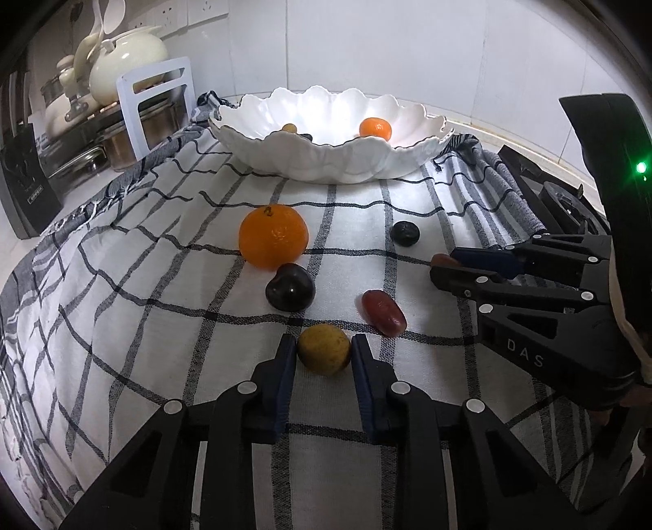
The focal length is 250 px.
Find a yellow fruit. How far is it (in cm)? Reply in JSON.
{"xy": [323, 349], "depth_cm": 11.2}
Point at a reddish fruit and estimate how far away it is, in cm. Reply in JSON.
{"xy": [440, 259], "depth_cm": 16.6}
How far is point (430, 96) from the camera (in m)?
0.331
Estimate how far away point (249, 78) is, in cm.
34.6
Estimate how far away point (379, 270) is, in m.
0.174
